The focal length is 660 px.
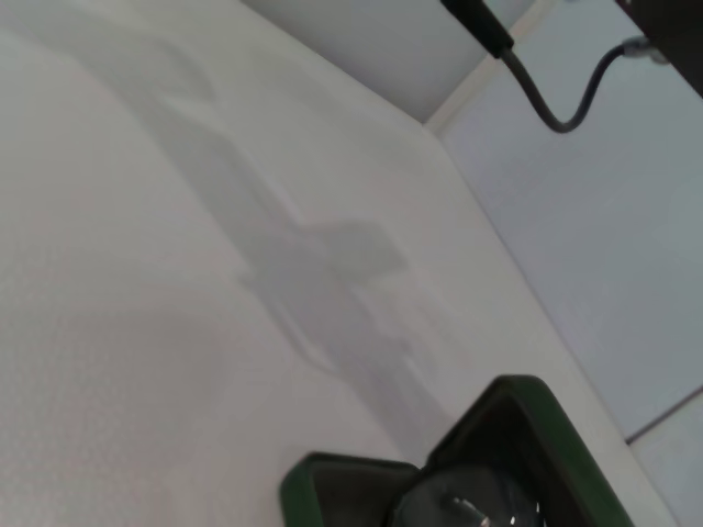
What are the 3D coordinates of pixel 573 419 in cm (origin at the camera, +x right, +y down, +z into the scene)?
(13.7, 9.9, 42.8)

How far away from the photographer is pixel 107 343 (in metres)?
0.211

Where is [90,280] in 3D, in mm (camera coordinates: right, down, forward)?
(-90, 5, 224)

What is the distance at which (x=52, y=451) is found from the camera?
17.5 cm

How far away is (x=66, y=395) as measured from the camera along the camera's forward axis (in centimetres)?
18.9

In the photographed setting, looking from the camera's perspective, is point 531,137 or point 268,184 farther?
point 531,137

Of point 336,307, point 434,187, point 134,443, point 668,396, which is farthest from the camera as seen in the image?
point 434,187

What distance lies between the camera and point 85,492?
6.83 inches

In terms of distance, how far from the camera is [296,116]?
17.90 inches

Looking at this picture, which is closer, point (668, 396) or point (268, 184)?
point (268, 184)

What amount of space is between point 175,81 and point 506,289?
0.942ft

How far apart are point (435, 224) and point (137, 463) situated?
0.346 metres

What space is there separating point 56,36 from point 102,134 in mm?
66

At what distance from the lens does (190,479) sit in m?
0.198

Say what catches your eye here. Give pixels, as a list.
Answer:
- black cable [538,101]
- black glasses [468,500]
- green glasses case [549,428]

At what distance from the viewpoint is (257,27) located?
1.748 ft

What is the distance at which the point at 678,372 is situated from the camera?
1.492 feet

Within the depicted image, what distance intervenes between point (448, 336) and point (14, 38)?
0.262 m
